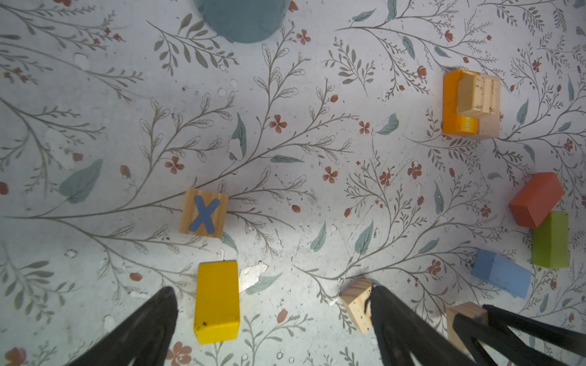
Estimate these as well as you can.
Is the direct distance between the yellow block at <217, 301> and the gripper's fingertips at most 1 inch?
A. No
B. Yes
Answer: A.
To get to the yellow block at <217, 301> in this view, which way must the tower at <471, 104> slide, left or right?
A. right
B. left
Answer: B.
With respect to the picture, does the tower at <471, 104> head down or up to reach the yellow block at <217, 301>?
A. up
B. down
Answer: B.
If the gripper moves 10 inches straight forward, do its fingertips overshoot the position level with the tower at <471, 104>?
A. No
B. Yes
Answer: B.
